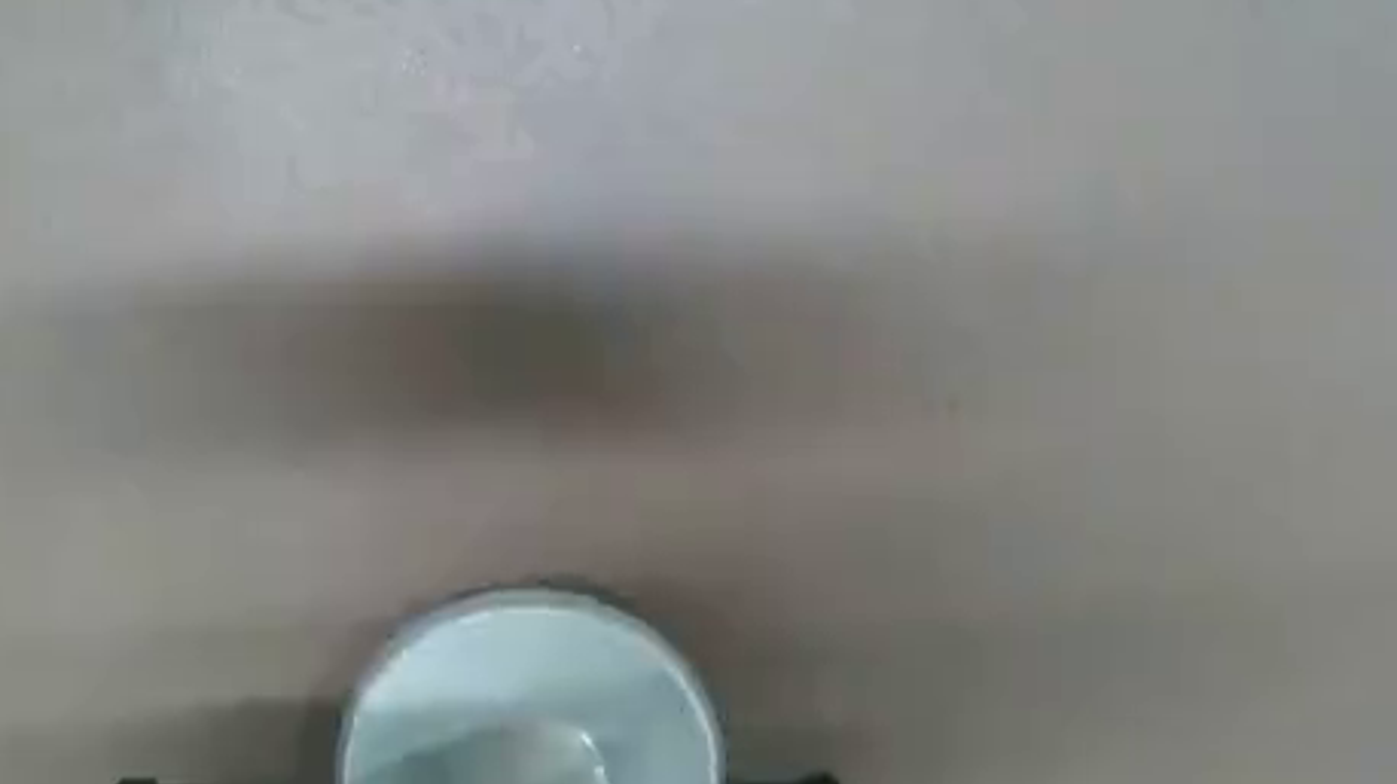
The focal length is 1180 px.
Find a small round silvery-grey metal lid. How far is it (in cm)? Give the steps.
Position in the image: (526, 767)
Edge pixels: (337, 768), (721, 768)
Size in pixels = 721 - 337 = 384 px
Physical size: about 6.1 cm
Depth = focal length * physical size / size in pixels = 1180 * 6.1 / 384 = 18.7 cm
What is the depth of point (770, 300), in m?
0.180
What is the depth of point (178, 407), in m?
0.182
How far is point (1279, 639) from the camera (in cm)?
19.2
